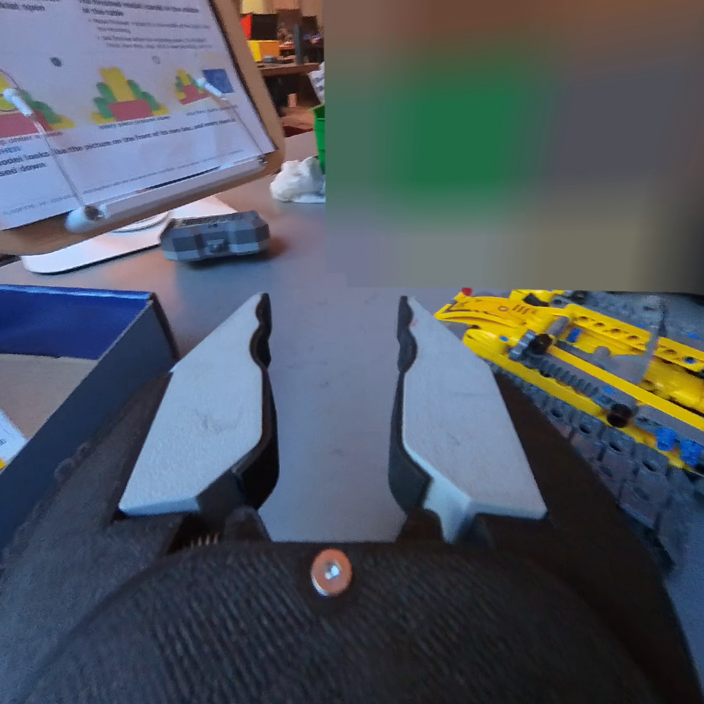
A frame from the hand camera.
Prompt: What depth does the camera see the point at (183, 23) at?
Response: It's roughly 315mm from the lens.

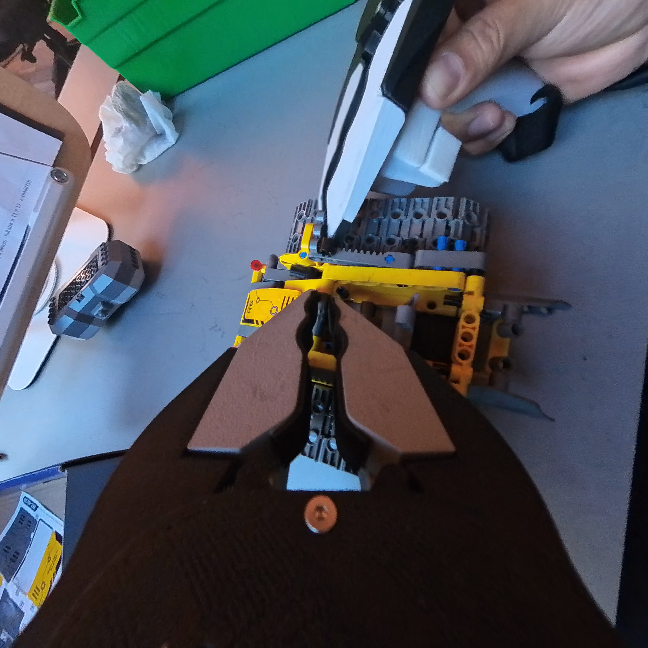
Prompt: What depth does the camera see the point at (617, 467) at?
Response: It's roughly 137mm from the lens.

